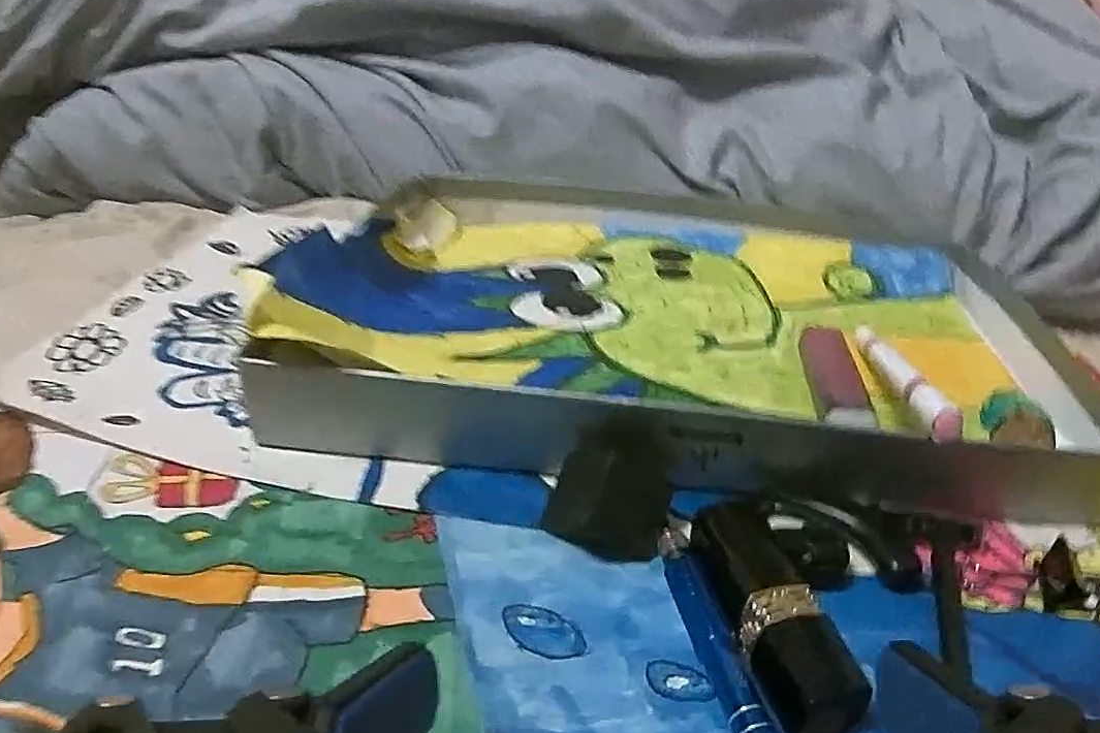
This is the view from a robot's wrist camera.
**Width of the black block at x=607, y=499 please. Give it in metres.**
0.037 m or so.

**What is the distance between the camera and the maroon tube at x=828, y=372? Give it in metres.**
Roughly 0.324 m from the viewpoint.

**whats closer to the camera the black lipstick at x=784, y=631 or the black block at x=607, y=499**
The black lipstick is in front.

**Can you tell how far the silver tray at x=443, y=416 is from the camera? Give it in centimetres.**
It's about 25.3 cm away.

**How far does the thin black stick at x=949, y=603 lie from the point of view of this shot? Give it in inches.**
Its depth is about 8.8 in.

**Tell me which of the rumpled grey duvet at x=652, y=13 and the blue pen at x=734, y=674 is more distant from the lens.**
My answer is the rumpled grey duvet.

